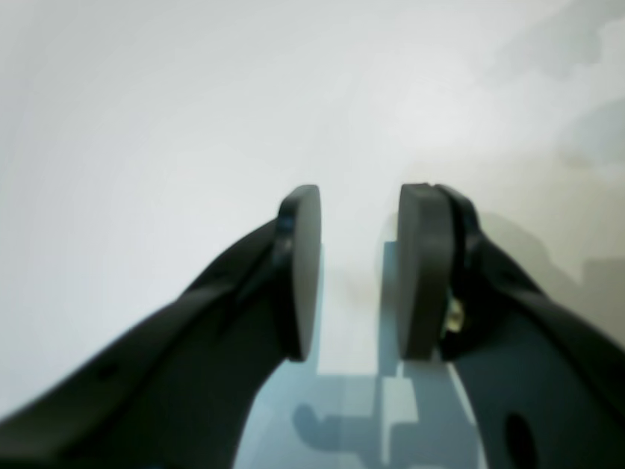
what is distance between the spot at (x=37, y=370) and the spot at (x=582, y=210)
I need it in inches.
9.2 inches
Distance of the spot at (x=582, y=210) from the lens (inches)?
5.6 inches
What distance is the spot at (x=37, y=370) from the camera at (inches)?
7.5 inches
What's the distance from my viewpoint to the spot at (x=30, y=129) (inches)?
7.8 inches
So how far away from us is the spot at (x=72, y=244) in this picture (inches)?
7.5 inches
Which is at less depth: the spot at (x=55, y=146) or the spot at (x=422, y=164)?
The spot at (x=422, y=164)
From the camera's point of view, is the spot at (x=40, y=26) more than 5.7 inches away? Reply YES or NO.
YES
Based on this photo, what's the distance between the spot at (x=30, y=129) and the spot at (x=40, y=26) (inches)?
1.8 inches
